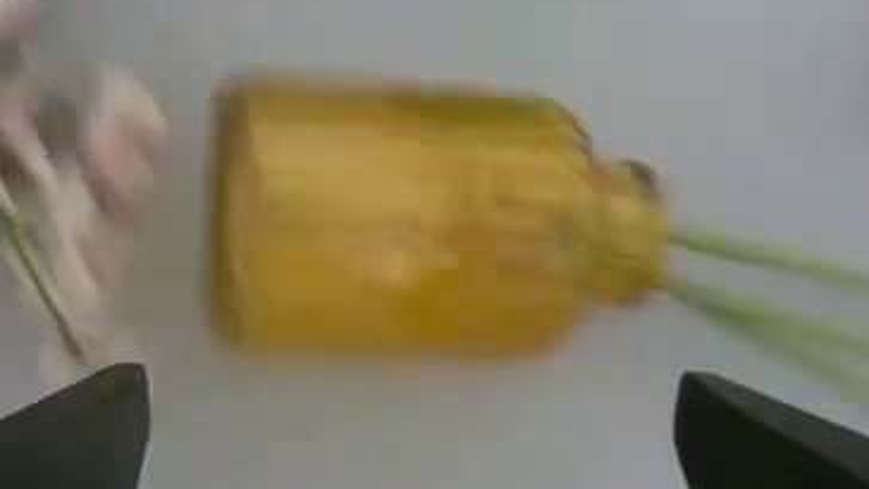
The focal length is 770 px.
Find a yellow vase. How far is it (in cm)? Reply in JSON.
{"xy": [414, 220], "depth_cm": 14.8}
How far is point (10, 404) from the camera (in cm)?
18.2
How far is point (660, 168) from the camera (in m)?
0.21
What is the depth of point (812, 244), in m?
0.22
